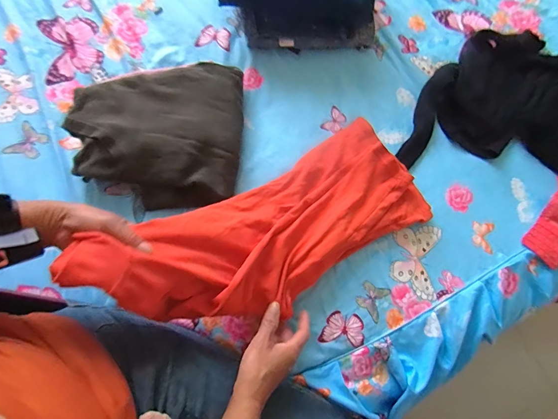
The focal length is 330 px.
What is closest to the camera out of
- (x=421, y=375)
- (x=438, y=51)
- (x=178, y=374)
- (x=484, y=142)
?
(x=178, y=374)

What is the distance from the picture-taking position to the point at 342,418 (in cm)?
49.4

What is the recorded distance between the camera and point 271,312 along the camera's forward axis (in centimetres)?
45.5

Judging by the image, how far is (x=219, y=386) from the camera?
417 millimetres

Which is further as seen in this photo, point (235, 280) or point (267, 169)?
point (267, 169)

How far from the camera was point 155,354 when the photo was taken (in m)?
0.40

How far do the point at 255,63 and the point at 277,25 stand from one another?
81 millimetres

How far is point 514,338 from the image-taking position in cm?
178.2

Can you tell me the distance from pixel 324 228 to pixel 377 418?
30.2cm

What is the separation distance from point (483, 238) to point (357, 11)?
48.1 cm

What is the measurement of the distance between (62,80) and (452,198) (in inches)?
30.63

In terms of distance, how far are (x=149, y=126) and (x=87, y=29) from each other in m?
0.32

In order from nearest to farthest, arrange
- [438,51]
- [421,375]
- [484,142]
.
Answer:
[421,375] < [484,142] < [438,51]

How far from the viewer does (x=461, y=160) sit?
645 millimetres

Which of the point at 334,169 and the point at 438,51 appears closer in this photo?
the point at 334,169

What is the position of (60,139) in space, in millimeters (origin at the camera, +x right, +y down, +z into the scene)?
(-403, -129, 585)

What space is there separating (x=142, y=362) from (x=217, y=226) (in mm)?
194

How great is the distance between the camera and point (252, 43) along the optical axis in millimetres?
666

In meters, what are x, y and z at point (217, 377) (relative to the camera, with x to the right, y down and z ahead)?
(-0.081, 0.217, 0.422)

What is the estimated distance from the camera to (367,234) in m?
0.55

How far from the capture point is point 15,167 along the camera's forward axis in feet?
1.81

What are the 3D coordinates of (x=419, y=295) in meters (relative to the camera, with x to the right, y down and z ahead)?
(0.233, 0.144, 0.562)
